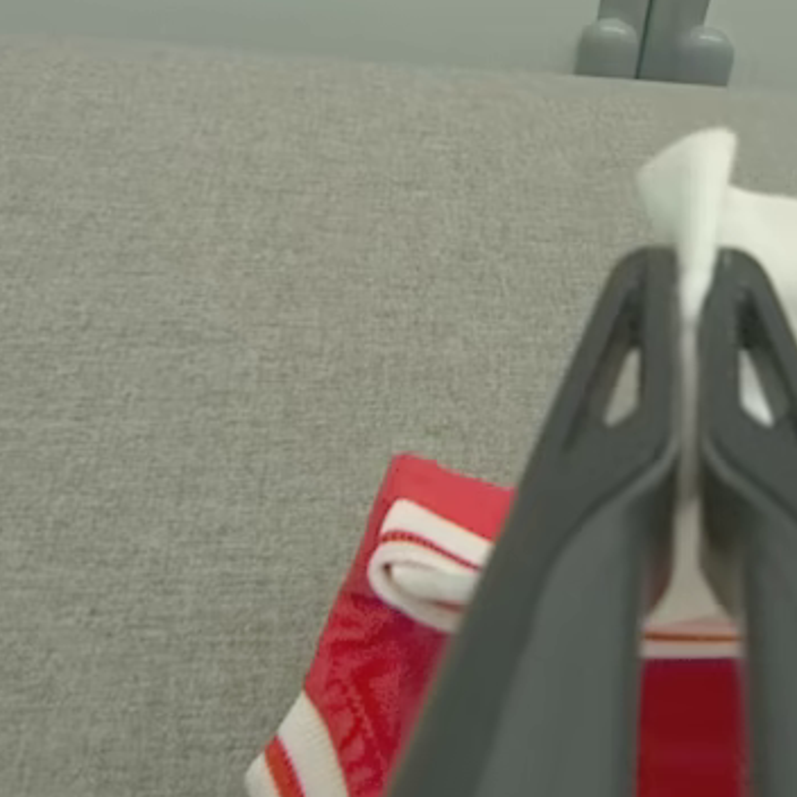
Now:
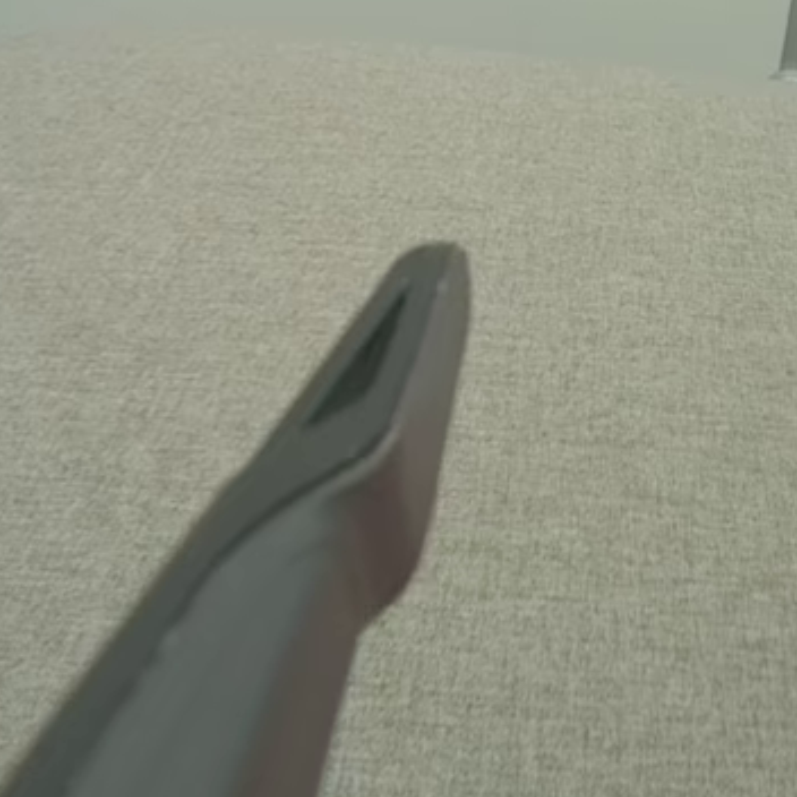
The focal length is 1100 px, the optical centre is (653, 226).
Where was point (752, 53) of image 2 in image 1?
out of view
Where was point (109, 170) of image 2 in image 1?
out of view
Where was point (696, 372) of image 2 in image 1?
hidden
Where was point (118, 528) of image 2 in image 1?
out of view
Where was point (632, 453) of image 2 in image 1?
hidden
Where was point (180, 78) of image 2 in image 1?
out of view
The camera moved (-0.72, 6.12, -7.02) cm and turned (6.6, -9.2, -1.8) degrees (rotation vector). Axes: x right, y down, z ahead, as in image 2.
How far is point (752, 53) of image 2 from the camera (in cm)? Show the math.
Match in image 1: out of view, so can't triangulate
Estimated depth ≈ 79.4 cm
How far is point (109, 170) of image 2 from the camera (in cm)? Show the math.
Match in image 1: out of view, so can't triangulate
Estimated depth ≈ 35.6 cm
